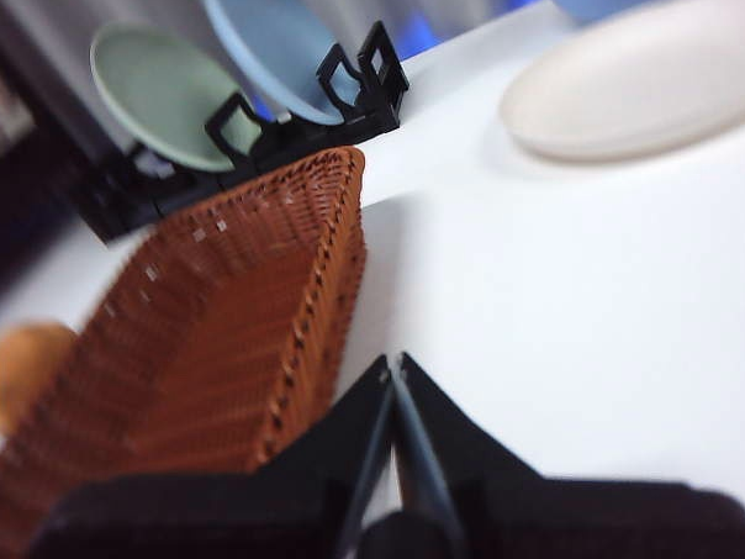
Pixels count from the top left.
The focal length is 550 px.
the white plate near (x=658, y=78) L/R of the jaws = right
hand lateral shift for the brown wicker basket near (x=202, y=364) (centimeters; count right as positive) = -13
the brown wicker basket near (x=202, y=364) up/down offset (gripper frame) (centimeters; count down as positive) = 13
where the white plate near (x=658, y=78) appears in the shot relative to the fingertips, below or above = above
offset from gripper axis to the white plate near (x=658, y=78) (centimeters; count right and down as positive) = (19, -5)
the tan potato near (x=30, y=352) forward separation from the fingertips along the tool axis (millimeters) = 217
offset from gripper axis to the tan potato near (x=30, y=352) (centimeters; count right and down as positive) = (-25, 12)
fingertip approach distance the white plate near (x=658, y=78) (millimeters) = 308
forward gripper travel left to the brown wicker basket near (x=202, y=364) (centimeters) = 21
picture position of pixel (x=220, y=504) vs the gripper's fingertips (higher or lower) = lower
